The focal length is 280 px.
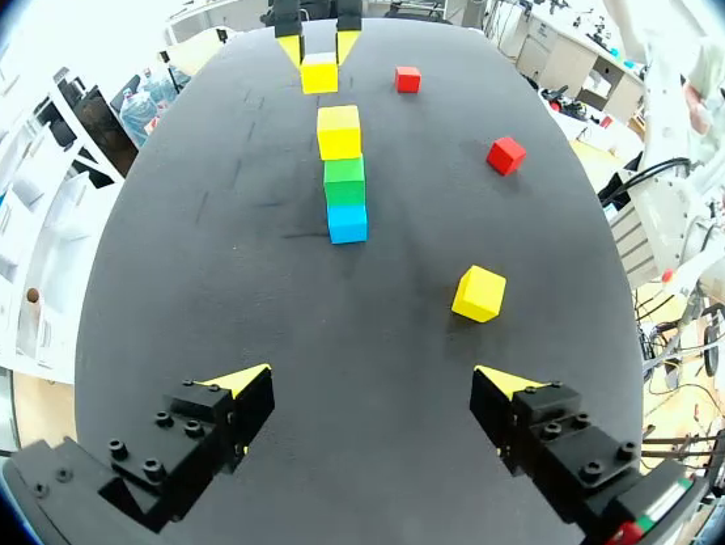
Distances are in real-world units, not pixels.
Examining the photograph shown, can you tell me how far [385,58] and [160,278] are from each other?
0.48 m

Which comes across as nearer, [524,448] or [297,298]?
[524,448]

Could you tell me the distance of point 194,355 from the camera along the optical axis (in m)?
0.20

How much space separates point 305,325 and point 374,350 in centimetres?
5.8

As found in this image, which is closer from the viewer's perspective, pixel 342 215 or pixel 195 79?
pixel 342 215

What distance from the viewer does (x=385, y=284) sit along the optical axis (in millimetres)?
224

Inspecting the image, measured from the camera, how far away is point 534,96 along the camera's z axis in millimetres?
353

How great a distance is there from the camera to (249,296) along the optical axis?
221 millimetres

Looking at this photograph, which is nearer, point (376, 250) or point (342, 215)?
point (342, 215)

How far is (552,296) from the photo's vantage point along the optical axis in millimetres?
217

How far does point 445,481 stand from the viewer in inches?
6.40

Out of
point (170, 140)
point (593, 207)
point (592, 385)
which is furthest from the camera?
point (170, 140)

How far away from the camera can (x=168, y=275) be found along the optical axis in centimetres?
22.8

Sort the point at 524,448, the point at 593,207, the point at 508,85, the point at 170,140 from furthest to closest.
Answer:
the point at 508,85 > the point at 170,140 > the point at 593,207 > the point at 524,448

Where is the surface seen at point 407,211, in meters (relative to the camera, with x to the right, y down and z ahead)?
(0.042, -0.057, 0.251)

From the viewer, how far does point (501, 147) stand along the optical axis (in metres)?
0.25

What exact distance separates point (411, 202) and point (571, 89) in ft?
7.02

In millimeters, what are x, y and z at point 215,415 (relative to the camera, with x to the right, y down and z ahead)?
(-41, 40, 62)

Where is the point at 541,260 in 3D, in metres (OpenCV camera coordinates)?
(0.176, -0.012, 0.232)

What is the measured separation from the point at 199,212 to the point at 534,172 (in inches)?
15.45

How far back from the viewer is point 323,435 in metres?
0.18

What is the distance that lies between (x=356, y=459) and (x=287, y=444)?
0.05m

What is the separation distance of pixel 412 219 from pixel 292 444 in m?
0.22
